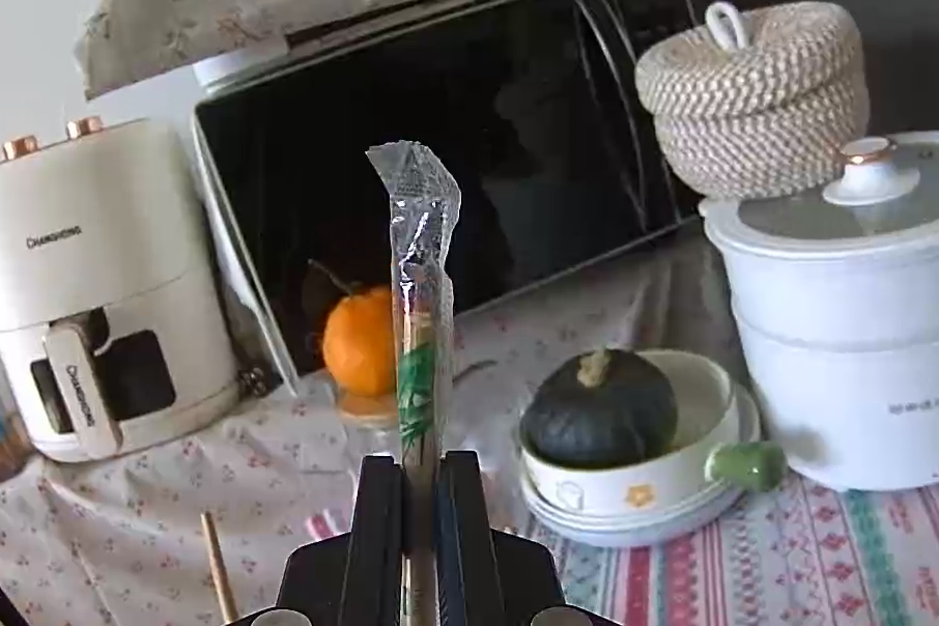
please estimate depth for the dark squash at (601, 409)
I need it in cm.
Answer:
48.1
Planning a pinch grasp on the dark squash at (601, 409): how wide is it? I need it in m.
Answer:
0.103
